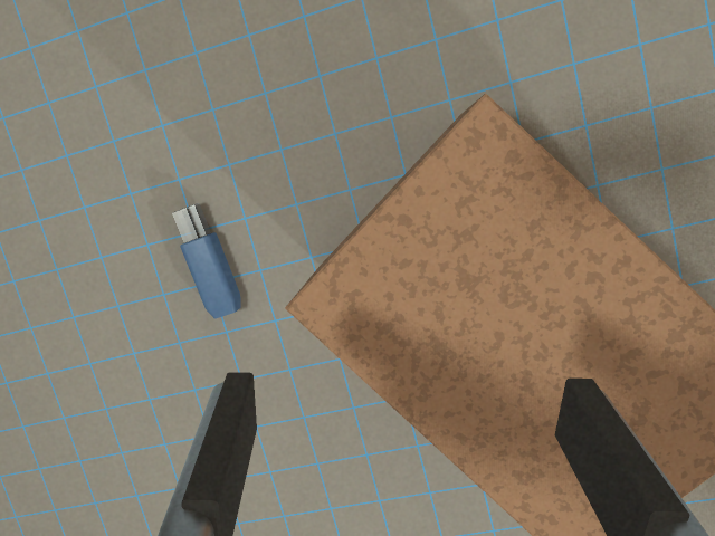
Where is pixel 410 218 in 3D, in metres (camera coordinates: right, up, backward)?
(0.016, 0.015, -0.168)

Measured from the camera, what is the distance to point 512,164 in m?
0.163

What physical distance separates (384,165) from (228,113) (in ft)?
0.245

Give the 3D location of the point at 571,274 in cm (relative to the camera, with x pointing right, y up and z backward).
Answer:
(6.4, -0.2, -16.7)

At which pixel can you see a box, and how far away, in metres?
(527, 315), 0.171 metres

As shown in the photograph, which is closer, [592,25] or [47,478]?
[592,25]

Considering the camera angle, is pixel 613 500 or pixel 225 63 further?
pixel 225 63

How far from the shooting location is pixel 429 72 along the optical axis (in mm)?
233

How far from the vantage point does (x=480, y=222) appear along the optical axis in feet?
0.547

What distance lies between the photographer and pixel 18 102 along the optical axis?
0.822 ft

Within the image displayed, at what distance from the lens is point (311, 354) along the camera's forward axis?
26.2cm

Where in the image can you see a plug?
[207, 262]

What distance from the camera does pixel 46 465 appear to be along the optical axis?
0.944 ft

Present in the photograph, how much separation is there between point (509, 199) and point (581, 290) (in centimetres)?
3.5

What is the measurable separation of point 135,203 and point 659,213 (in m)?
0.234

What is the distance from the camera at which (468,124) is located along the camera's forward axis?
6.36 inches

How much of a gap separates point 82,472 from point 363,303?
21.3cm

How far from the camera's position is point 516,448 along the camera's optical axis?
7.06 inches
